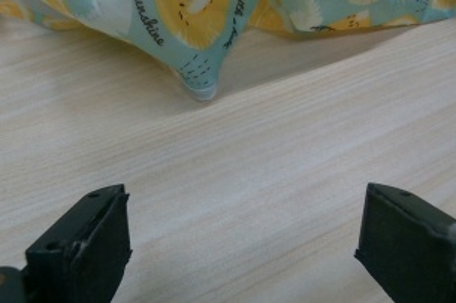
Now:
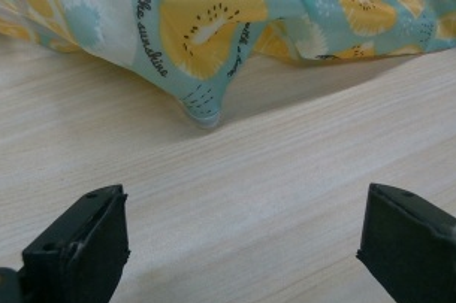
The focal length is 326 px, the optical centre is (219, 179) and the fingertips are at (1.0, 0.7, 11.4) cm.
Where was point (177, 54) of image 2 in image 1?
[173, 22]
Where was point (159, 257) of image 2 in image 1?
[159, 227]
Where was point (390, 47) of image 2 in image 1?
[386, 17]
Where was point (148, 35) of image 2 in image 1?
[144, 2]
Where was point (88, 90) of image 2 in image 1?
[84, 66]
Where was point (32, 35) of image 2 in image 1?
[25, 12]
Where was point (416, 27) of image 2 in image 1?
out of view
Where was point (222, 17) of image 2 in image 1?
out of view
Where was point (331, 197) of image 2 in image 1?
[329, 166]
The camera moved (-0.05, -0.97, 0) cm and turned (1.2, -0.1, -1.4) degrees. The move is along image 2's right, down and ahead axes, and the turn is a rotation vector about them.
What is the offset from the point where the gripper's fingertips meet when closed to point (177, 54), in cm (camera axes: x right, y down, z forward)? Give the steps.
Same point in image 1: (173, 22)
Lens distortion: small
With the camera's turn undone = (173, 22) rotated by (-1.2, 0.1, 1.4) degrees = (178, 29)
Disparity in y = 29 - 54 = -25 px
Pixels from centre = 29 - 179 = -150 px
Depth = (focal length · move down - pixels from centre · move ahead) / disparity = (326 · (-0.97) - (-150) · 0) / (-25) = (-316.22 - 0) / (-25) = -316.22 / (-25) = 12.6 cm
Right of the camera = (x - centre x) · depth / focal length = (177 - 219) · 12.6 / 326 = -1.6 cm
Down from the camera = (y - centre y) · depth / focal length = (54 - 179) · 12.6 / 326 = -4.8 cm
From the fingertips = (right, down, depth) - fingertips = (-1.6, -4.8, 12.6) - (1.0, 0.7, 11.4) = (-2.6, -5.5, 1.2) cm
Is that point where the fingertips would close? no
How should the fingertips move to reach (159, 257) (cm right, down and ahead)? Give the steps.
Same point in image 1: (159, 227)
Lens distortion: small
With the camera's turn undone = (159, 227) rotated by (-1.2, 0.1, 1.4) degrees = (158, 233)
Disparity in y = 233 - 257 = -24 px
Pixels from centre = 233 - 179 = 54 px
Depth = (focal length · move down - pixels from centre · move ahead) / disparity = (326 · (-0.97) - 54 · 0) / (-24) = (-316.22 - 0) / (-24) = -316.22 / (-24) = 13.2 cm
Right of the camera = (x - centre x) · depth / focal length = (159 - 219) · 13.2 / 326 = -2.4 cm
Down from the camera = (y - centre y) · depth / focal length = (257 - 179) · 13.2 / 326 = 3.2 cm
From the fingertips = (right, down, depth) - fingertips = (-2.4, 3.2, 13.2) - (1.0, 0.7, 11.4) = (-3.4, 2.5, 1.8) cm
Is that point where the fingertips would close? no
